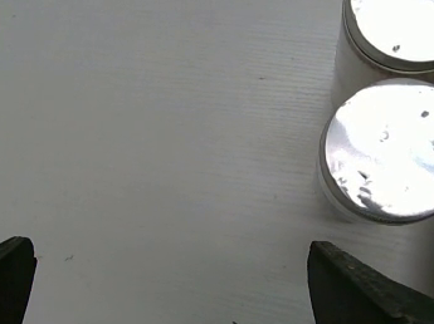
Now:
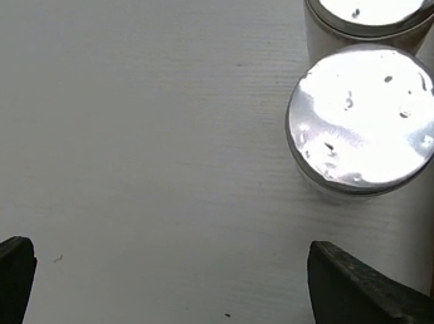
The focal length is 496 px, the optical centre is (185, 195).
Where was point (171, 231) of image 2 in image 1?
[184, 238]
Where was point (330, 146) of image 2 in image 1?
[364, 175]
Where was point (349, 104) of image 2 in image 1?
[385, 136]
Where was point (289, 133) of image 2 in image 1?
[324, 159]
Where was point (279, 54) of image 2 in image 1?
[302, 71]
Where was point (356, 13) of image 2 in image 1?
[397, 47]
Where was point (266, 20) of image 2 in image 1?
[290, 36]
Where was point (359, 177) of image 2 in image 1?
[390, 207]
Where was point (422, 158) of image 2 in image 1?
out of view
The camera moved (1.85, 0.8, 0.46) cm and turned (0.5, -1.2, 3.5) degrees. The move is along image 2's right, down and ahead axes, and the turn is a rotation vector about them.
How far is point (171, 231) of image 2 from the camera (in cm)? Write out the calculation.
Match in image 1: (184, 238)
Lens distortion: small
With the camera's turn undone = (184, 238) rotated by (-0.5, 1.2, -3.5) degrees = (197, 242)
Parallax in x = 197 − 171 = 26 px
Pixels from centre = 197 − 185 = 12 px
Depth = (focal length × move right − pixels from centre × move ahead) / parallax = (496 × 1.85 − 12 × 0.46) / 26 = (917.6 − 5.52) / 26 = 912.08 / 26 = 35.1 cm
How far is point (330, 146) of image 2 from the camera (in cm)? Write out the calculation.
Match in image 1: (364, 175)
Lens distortion: small
With the camera's turn undone = (364, 175) rotated by (-0.5, 1.2, -3.5) degrees = (374, 168)
Parallax in x = 374 − 330 = 44 px
Pixels from centre = 374 − 185 = 189 px
Depth = (focal length × move right − pixels from centre × move ahead) / parallax = (496 × 1.85 − 189 × 0.46) / 44 = (917.6 − 86.94) / 44 = 830.66 / 44 = 18.9 cm
